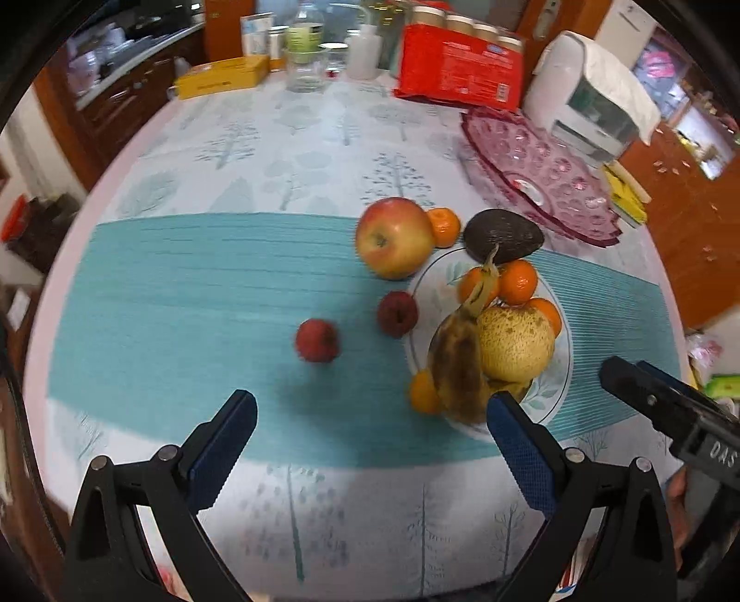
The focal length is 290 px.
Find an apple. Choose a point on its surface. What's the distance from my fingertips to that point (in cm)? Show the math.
Where the fingertips would meet: pixel (367, 388), depth ≈ 13.1 cm
Apple: pixel (394, 235), depth ≈ 21.3 cm
Forward = object depth - fingertip depth = 21.3 - 13.1 = 8.2 cm
Right of the fingertips ≈ 2.0 cm
Down from the fingertips ≈ -9.6 cm
Total distance = √(forward² + right² + down²) = √(8.2² + 2.0² + (-9.6)²) = 12.8 cm
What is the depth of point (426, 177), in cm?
32.4
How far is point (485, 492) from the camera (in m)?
0.196
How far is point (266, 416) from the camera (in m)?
0.198
